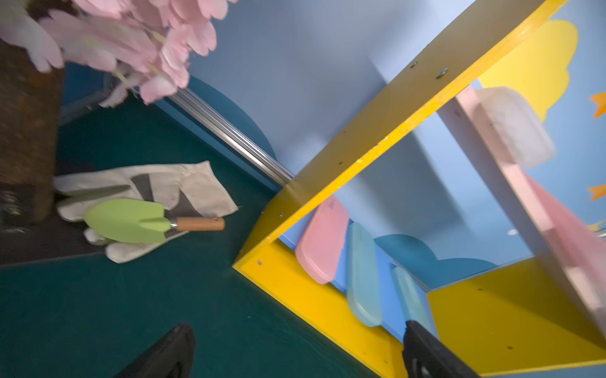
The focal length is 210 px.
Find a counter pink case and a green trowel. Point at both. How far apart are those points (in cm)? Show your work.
Counter pink case: pixel (323, 240), depth ≈ 35.4 cm
Green trowel: pixel (129, 221), depth ≈ 31.3 cm
Gap in the image plane ≈ 29.2 cm
Depth gap = 35.4 - 31.3 = 4.1 cm
Total distance = √(gap in the image plane² + depth gap²) = √(29.2² + 4.1²) = 29.5 cm
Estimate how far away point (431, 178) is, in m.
0.552
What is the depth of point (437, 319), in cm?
55.0
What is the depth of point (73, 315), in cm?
24.3
